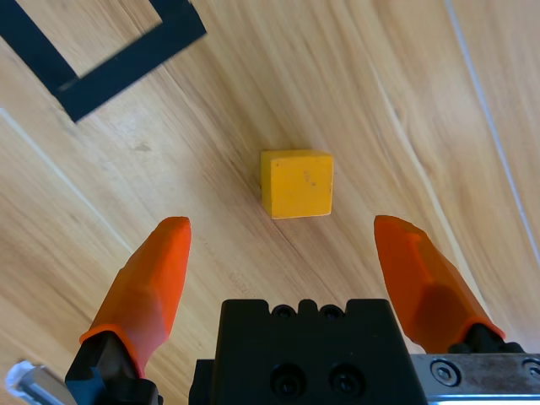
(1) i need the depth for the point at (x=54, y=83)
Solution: 20.0 centimeters
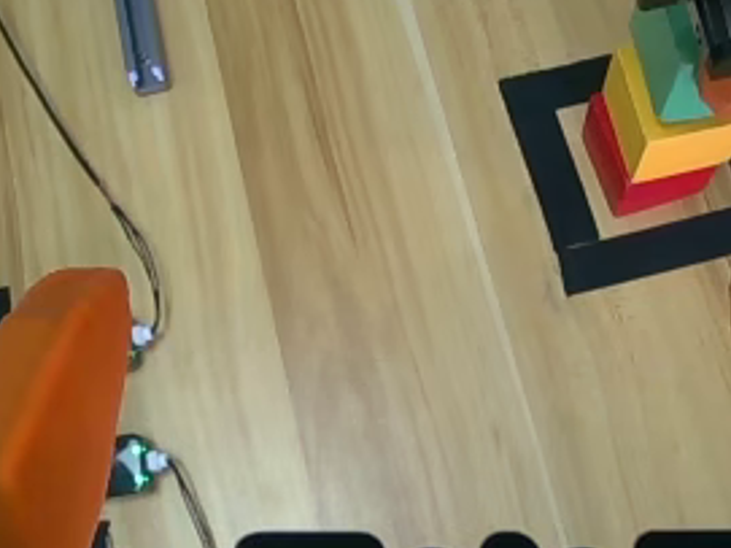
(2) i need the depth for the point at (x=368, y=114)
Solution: 46.4 centimeters
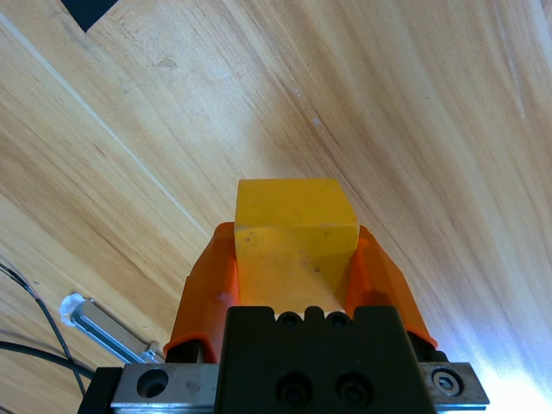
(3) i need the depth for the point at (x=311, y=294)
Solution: 12.7 centimeters
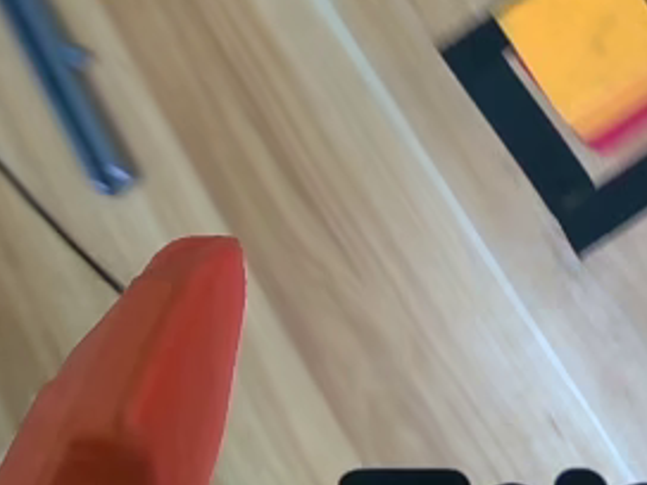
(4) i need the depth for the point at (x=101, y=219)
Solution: 43.9 centimeters
